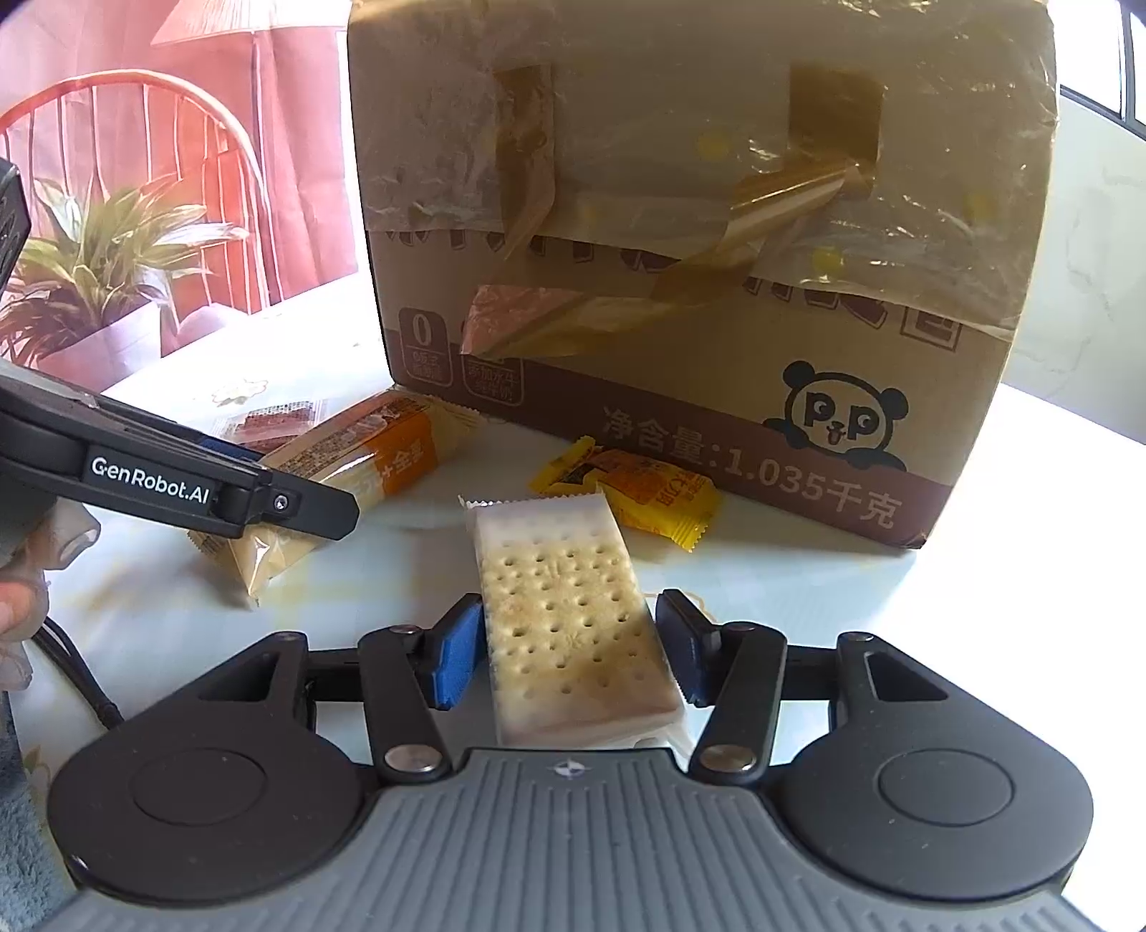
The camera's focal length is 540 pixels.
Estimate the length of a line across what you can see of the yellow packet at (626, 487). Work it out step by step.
True size ~ 6.9 cm
Opposite edges: (554, 460), (711, 519)
Size in the image = sqrt((711 - 554)**2 + (519 - 460)**2) = 168 px
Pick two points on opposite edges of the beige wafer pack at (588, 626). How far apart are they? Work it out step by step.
True size ~ 4.0 cm
Opposite edges: (487, 640), (651, 618)
Size in the image = sqrt((651 - 487)**2 + (640 - 618)**2) = 165 px
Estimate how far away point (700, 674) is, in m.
0.098
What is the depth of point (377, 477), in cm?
20.9
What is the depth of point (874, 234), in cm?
13.0
